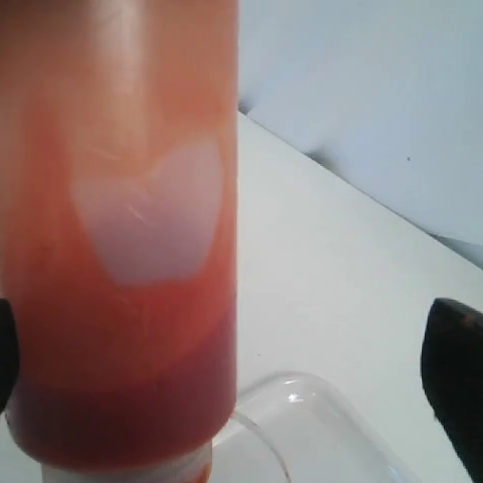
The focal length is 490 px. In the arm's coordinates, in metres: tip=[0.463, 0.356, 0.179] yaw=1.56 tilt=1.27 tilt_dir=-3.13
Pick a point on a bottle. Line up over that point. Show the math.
Bottle: at (106, 96)
Where the gripper would land: below the picture
Offset right in the picture ≈ -0.018 m
Offset up in the picture ≈ 0.015 m
Picture right, in the arm's axes = (cos(yaw), sin(yaw)) = (cos(1.56), sin(1.56)) = (0.011, 1.000)
Picture up, in the arm's axes = (-sin(yaw), cos(yaw)) = (-1.000, 0.011)
Move = offset right × picture right + offset up × picture up = -0.018 × (0.011, 1.000) + 0.015 × (-1.000, 0.011) = (-0.015, -0.018) m
Target = tip + move = (0.463, 0.356) + (-0.015, -0.018) = (0.448, 0.338) m
Distance to move = √((-0.015)² + (-0.018)²) = 0.023 m
Already lined up (within 0.02 m)? 0.023 ≥ 0.02, so no
